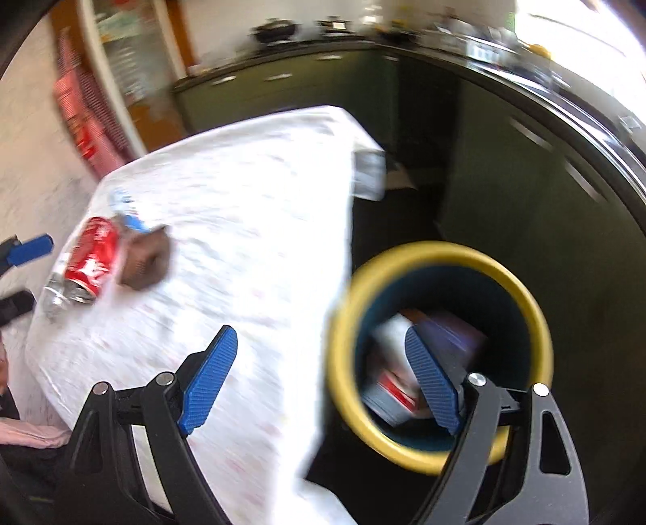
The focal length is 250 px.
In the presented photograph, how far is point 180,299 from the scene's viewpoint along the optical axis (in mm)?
208

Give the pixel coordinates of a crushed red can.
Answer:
(91, 259)

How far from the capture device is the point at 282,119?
376 millimetres

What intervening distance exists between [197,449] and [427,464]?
0.574ft

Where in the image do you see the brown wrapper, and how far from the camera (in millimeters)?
(145, 260), 210 millimeters

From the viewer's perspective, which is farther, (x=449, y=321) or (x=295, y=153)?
(x=295, y=153)

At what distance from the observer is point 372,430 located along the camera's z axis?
6.29 inches

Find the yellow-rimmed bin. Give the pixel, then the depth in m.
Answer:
(437, 252), 0.253 m

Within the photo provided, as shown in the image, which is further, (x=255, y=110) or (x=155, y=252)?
(x=255, y=110)

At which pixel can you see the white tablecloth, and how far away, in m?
(250, 225), 0.250 m

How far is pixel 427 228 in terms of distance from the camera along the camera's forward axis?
105.7 centimetres

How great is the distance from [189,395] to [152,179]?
47.7 cm

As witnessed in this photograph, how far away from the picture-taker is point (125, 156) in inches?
33.36

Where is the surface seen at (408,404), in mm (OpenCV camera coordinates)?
(102, 161, 242)

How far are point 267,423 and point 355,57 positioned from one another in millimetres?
1614

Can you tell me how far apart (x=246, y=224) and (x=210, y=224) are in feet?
0.17

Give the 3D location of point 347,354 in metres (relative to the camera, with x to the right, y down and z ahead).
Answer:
(0.024, 0.078, 0.205)

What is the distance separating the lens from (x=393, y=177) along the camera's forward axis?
4.330 ft

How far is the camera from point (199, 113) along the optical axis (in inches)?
48.69

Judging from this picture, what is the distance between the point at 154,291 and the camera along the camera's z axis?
218 mm
